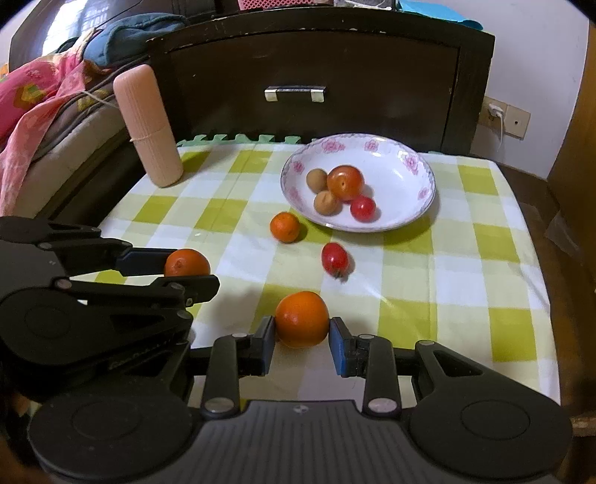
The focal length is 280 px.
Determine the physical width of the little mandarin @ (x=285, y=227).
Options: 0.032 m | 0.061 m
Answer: 0.032 m
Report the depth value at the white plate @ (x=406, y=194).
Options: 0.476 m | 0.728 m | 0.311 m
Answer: 0.311 m
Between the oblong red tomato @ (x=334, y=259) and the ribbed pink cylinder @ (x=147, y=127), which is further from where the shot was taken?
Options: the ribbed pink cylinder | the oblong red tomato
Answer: the ribbed pink cylinder
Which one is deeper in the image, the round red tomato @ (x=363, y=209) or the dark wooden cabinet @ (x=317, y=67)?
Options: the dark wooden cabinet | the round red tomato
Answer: the dark wooden cabinet
